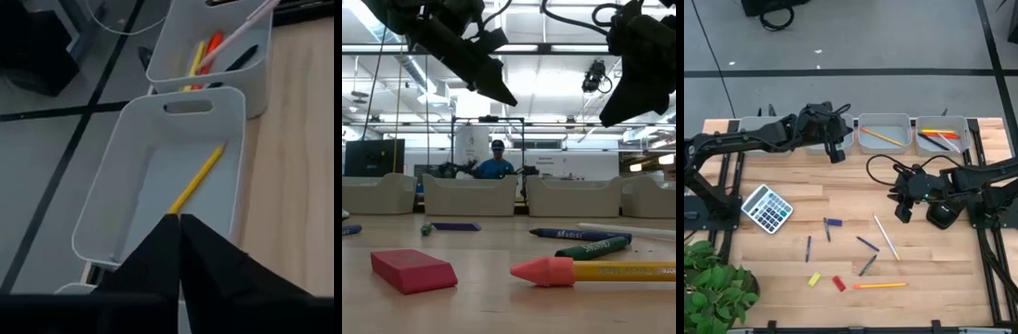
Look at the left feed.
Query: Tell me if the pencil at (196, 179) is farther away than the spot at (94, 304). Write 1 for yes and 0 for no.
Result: 1
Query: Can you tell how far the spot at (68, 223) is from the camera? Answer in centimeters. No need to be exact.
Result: 150 centimeters.
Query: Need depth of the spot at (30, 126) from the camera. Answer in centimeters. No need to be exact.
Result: 208 centimeters.
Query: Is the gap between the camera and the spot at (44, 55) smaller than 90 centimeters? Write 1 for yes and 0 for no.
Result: 0
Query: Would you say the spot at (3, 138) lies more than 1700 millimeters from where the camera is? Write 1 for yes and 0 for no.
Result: 1
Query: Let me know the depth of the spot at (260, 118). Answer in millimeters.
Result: 408 millimeters.
